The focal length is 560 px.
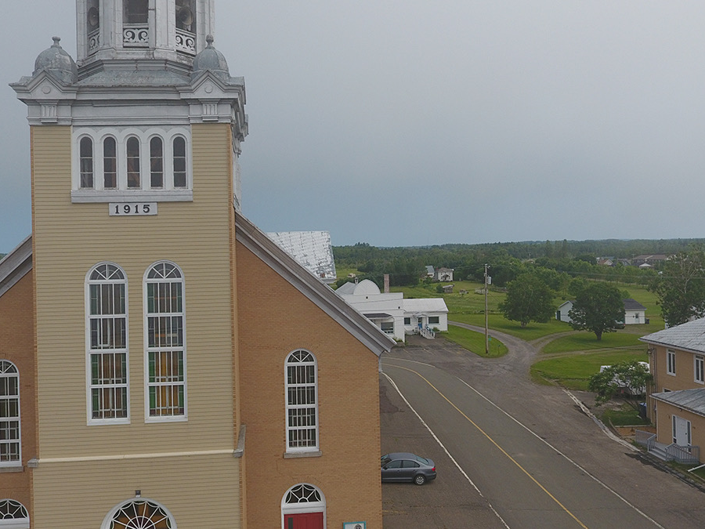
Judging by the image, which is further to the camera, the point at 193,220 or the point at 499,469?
the point at 499,469

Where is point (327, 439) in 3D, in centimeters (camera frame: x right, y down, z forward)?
(-71, 474, 1529)

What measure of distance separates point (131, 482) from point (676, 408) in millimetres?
26350

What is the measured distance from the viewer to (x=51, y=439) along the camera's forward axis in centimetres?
1262

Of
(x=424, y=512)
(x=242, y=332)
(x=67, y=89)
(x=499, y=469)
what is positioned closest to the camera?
(x=67, y=89)

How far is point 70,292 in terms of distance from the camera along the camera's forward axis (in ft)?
41.9

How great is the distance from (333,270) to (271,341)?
55.7 metres

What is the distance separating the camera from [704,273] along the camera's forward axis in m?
63.6

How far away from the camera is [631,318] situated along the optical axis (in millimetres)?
81447

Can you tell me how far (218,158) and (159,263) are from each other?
2.88 meters

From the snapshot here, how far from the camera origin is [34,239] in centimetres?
1263

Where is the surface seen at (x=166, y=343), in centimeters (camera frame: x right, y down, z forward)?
(-448, 190, 1330)

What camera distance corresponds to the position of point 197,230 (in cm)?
1333

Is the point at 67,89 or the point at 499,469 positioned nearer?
the point at 67,89

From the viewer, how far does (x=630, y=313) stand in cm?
8150

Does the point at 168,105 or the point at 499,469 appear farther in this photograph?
the point at 499,469

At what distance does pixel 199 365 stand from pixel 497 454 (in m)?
19.3

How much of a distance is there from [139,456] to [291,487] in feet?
14.0

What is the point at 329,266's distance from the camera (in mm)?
70702

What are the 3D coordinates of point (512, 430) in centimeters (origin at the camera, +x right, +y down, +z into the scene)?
(888, 926, 3203)

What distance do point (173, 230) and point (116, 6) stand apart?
19.2 feet

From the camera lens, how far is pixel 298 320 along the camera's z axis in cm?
1530

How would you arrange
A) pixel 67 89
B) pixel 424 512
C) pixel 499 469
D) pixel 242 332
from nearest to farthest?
pixel 67 89, pixel 242 332, pixel 424 512, pixel 499 469
